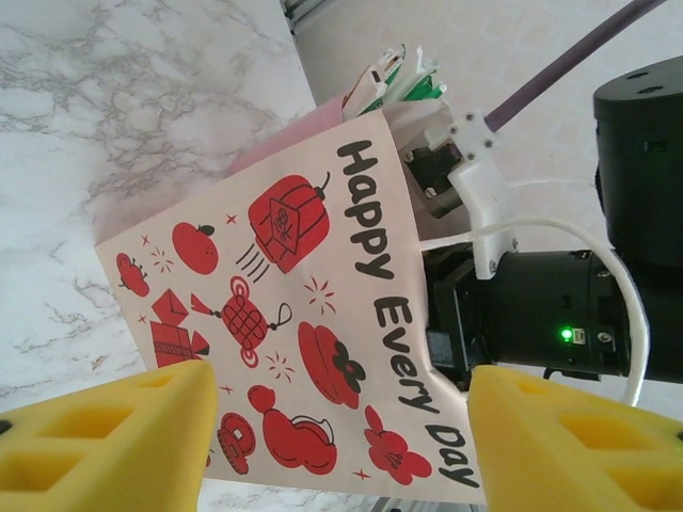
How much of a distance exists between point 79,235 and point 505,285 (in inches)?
12.26

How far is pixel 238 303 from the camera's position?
0.253 meters

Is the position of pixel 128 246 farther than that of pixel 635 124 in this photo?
Yes

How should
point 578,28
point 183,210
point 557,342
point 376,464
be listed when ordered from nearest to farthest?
1. point 557,342
2. point 376,464
3. point 183,210
4. point 578,28

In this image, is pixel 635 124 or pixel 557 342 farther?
pixel 557 342

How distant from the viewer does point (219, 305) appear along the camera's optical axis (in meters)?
0.264

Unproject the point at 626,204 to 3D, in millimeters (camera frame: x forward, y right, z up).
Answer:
(142, 98, 17)

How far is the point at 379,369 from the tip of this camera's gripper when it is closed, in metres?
0.112

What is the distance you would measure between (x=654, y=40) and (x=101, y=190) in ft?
1.975

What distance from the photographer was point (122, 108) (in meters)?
0.380

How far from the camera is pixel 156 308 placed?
30.8 cm

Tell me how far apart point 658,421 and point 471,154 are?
0.479ft

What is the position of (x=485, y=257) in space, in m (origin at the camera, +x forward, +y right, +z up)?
(0.189, 0.066, -0.002)

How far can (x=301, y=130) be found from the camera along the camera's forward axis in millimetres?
408

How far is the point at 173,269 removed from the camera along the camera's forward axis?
0.930 feet

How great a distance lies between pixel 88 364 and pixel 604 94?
0.351 meters

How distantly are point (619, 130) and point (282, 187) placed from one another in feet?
0.474

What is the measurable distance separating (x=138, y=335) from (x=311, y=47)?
1.863 feet

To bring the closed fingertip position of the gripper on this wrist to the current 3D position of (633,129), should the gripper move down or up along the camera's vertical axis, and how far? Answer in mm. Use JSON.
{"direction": "up", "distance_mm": 69}

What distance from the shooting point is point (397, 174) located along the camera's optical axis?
0.178 metres

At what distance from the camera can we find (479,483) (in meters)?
0.183

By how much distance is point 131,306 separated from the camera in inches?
12.83

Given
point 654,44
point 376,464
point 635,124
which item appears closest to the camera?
point 635,124

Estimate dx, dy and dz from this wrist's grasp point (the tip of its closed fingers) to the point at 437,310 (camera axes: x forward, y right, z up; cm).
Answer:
(9.0, 4.2, 0.5)

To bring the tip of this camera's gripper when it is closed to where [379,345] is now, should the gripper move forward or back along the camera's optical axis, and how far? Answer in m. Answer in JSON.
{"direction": "forward", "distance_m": 0.104}

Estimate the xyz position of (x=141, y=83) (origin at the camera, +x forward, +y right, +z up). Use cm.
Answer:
(40.2, -19.3, 16.5)

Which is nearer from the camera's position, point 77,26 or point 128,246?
point 128,246
